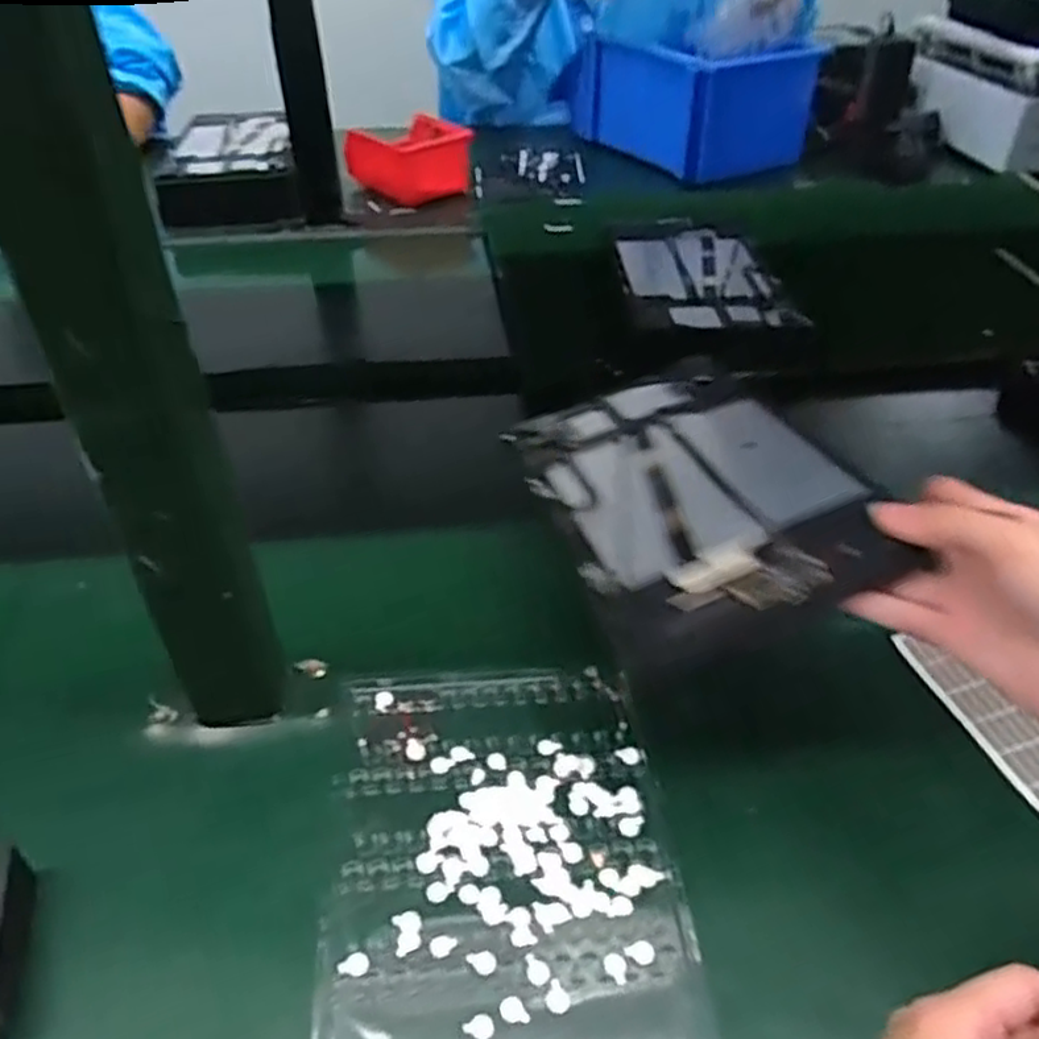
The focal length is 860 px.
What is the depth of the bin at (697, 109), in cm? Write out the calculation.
Endpoints: (569, 103), (810, 113)
True span: about 32.0 cm
Apparent span = sqrt((810 - 569)^2 + (113 - 103)^2) = 241 px
Depth = focal length * true span / apparent span = 860 * 32.0 / 241 = 114.2 cm
